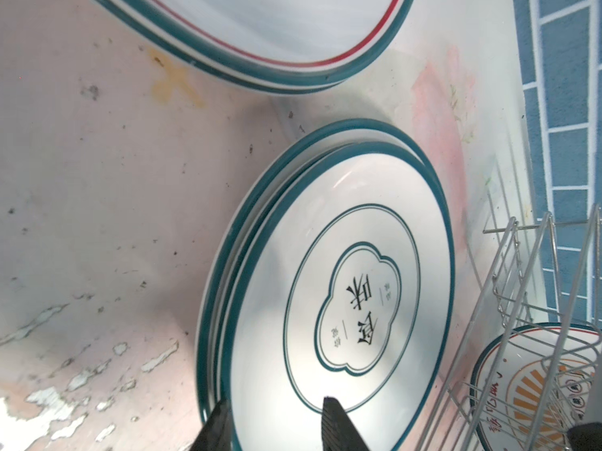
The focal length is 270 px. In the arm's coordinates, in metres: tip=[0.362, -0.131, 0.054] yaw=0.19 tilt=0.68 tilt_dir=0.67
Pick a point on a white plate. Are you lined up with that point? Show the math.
White plate: at (517, 381)
Spot straight below the gripper: (245, 382)
Offset right in the picture: about 0.307 m
Offset up in the picture: about -0.103 m
Picture right, in the arm's axes = (cos(yaw), sin(yaw)) = (cos(0.19), sin(0.19)) = (0.982, 0.189)
Picture up, in the arm's axes = (-sin(yaw), cos(yaw)) = (-0.189, 0.982)
Move = offset right * picture right + offset up * picture up = 0.307 * (0.982, 0.189) + (-0.103) * (-0.189, 0.982) = (0.321, -0.043) m
Goal = tip + move = (0.362, -0.131) + (0.321, -0.043) = (0.683, -0.174) m
Distance to move = sqrt(0.321^2 + (-0.043)^2) = 0.324 m
Lined up (within 0.02 m)? 0.324 >= 0.02, so no
